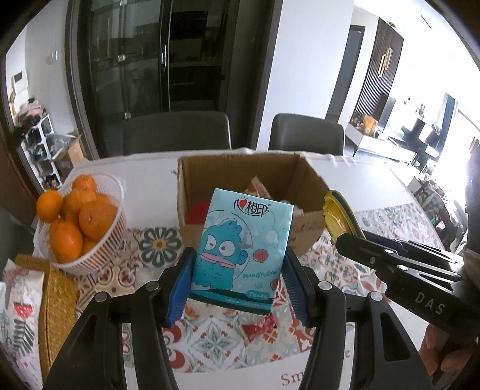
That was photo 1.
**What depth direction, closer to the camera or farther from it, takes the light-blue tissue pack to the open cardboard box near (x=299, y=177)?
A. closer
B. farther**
B.

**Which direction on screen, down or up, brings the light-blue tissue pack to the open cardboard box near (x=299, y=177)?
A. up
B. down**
A.

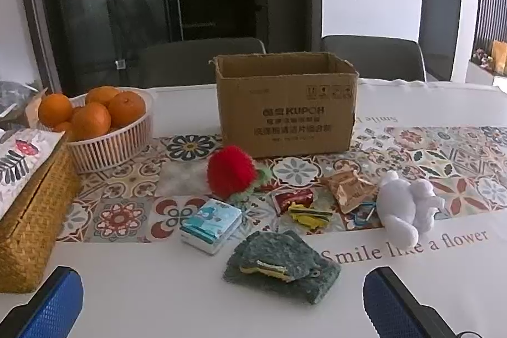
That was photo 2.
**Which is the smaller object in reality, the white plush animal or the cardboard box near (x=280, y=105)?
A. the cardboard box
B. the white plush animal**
B.

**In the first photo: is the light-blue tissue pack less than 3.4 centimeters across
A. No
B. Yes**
A.

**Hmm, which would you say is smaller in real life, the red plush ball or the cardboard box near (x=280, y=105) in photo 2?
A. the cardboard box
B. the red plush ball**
B.

